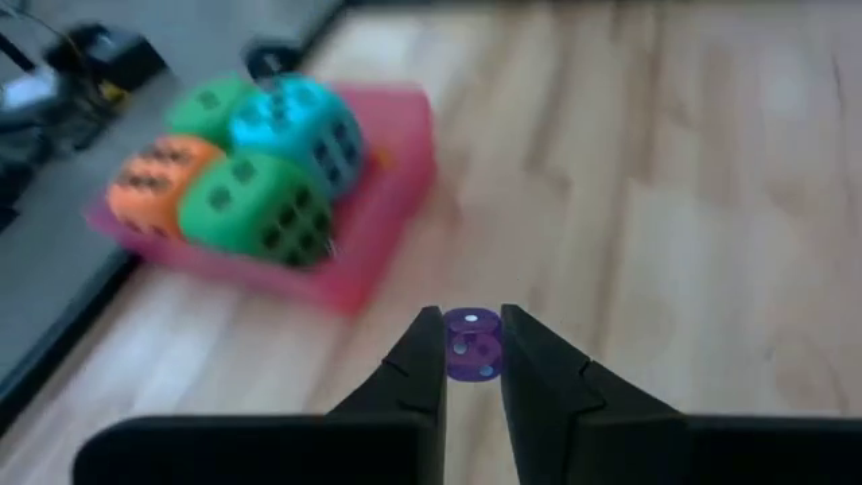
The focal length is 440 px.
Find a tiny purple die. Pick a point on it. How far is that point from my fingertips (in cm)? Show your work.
Where the fingertips would meet: at (475, 323), depth ≈ 11.0 cm
Tiny purple die: at (474, 329), depth ≈ 10.5 cm
Ahead = object depth - fingertip depth = 10.5 - 11.0 = -0.5 cm
Right of the fingertips ≈ 0.0 cm
Down from the fingertips ≈ 0.1 cm
Straight-line distance = √(ahead² + right² + down²) = √((-0.5)² + 0.0² + 0.1²) = 0.5 cm
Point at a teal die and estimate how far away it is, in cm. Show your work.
Position in the image: (294, 123)
Opposite edges: (248, 98), (363, 161)
Size in the image = √((363 - 248)² + (161 - 98)²) = 131 px
Actual size ≈ 10.9 cm
Distance = focal length · actual size / size in the image = 440 · 10.9 / 131 = 36.6 cm
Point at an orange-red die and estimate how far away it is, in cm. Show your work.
Position in the image: (156, 175)
Opposite edges: (136, 230), (184, 136)
Size in the image = √((184 - 136)² + (230 - 136)²) = 106 px
Actual size ≈ 8.5 cm
Distance = focal length · actual size / size in the image = 440 · 8.5 / 106 = 35.3 cm
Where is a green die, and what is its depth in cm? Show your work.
Position in the image: (256, 213)
Opposite edges: (188, 190), (330, 221)
Size in the image = √((330 - 188)² + (221 - 190)²) = 145 px
Actual size ≈ 10.4 cm
Distance = focal length · actual size / size in the image = 440 · 10.4 / 145 = 31.6 cm
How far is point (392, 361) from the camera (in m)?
0.075
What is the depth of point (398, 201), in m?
0.332
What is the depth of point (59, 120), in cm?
270.7
